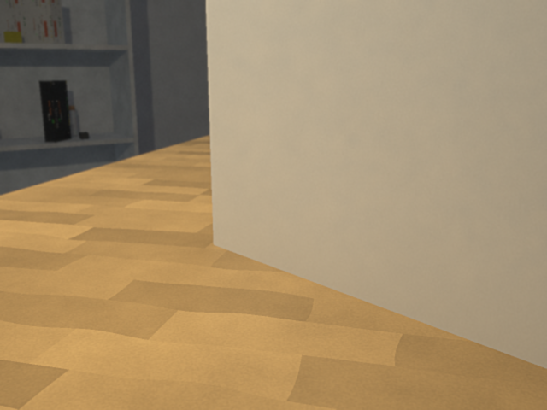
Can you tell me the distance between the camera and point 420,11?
157 mm

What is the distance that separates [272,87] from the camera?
207mm

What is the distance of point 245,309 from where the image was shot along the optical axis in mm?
183

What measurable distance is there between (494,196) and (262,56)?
10.2 centimetres

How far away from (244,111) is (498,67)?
10.5 centimetres

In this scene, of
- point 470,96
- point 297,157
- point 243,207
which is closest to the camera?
point 470,96

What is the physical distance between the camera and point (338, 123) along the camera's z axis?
7.32 inches

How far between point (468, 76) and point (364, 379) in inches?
3.31

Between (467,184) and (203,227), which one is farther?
(203,227)

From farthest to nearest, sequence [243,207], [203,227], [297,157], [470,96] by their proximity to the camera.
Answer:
[203,227] → [243,207] → [297,157] → [470,96]

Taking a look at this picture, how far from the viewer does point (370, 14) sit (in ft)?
0.56

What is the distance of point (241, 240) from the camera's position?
9.31 inches

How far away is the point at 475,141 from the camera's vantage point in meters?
0.15

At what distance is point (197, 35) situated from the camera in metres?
2.49

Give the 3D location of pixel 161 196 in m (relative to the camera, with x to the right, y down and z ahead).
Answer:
(-0.070, -0.005, 0.352)

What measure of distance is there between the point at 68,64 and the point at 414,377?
2092 mm

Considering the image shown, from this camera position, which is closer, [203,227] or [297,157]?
[297,157]

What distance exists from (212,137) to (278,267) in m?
0.06

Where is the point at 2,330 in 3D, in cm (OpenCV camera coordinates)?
(-8.2, 3.8, 16.9)

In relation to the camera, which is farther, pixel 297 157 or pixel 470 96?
pixel 297 157

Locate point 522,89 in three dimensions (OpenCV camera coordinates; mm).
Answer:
(62, -29, 139)

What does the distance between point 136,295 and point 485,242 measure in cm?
11.6

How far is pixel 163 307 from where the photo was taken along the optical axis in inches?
7.31
